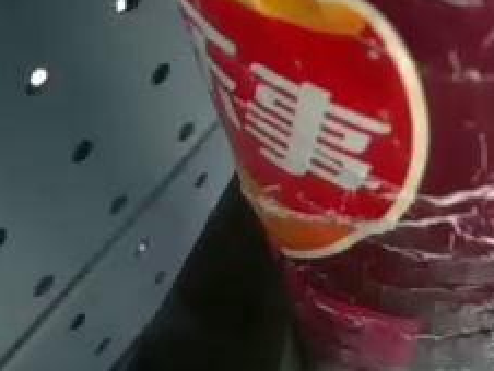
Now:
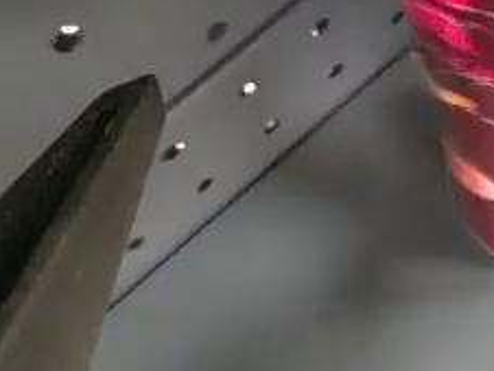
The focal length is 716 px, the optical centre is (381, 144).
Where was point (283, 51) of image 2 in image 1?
[167, 212]
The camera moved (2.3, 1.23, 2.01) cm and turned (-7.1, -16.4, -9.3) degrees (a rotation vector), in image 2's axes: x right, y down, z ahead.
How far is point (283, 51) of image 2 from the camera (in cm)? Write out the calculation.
Match in image 1: (167, 212)
Lens distortion: small
With the camera's turn undone = (167, 212) rotated by (7.1, 16.4, 9.3) degrees = (377, 104)
Shift in x = 377 - 283 = 94 px
Pixels from centre = 377 - 381 = -4 px
Depth = (focal length · move right - pixels from centre · move ahead) / shift = (716 · 2.3 - (-4) · 2.01) / 94 = (1646.8 - (-8.04)) / 94 = 1654.84 / 94 = 17.6 cm
